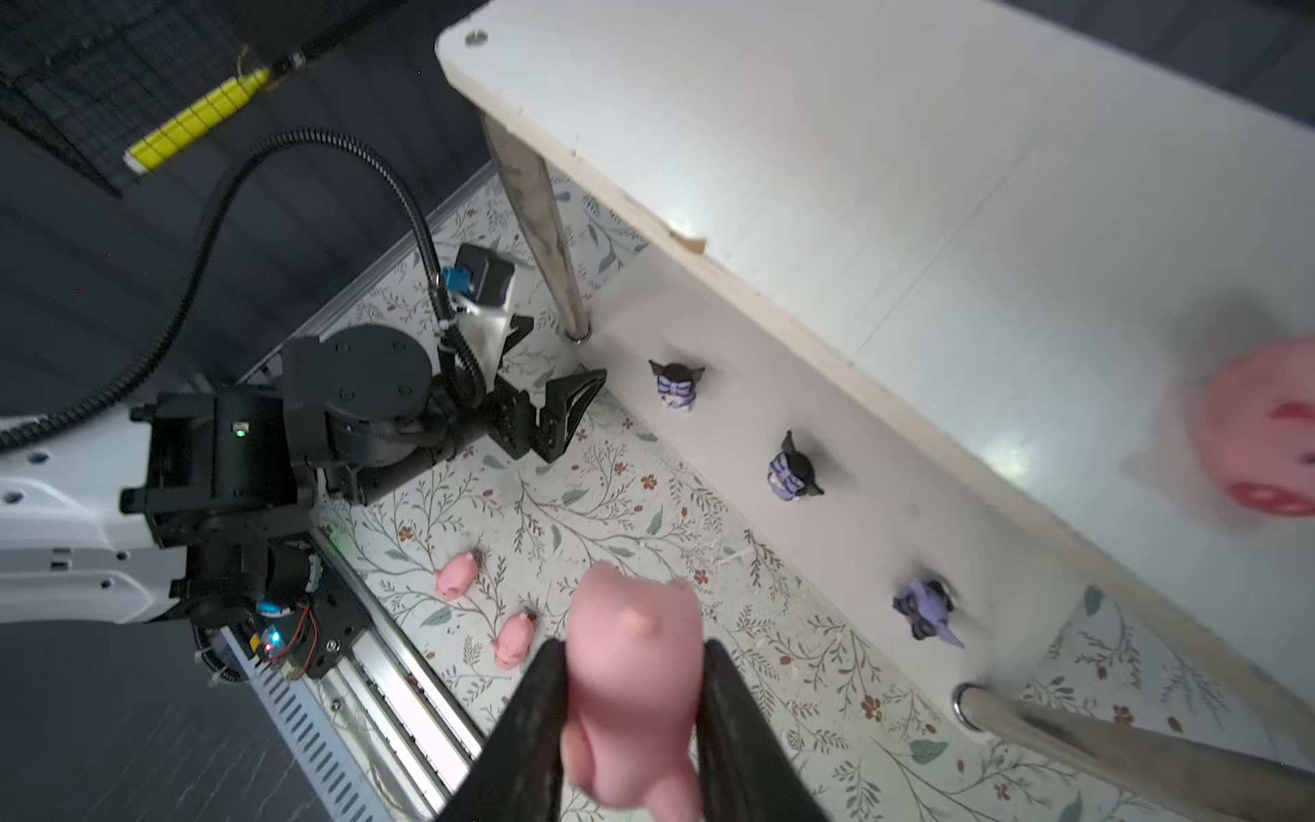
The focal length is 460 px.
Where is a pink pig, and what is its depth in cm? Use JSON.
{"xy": [637, 623], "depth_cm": 7.8}
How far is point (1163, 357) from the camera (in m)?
0.152
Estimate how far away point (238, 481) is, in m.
0.257
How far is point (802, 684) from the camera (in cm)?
42.5
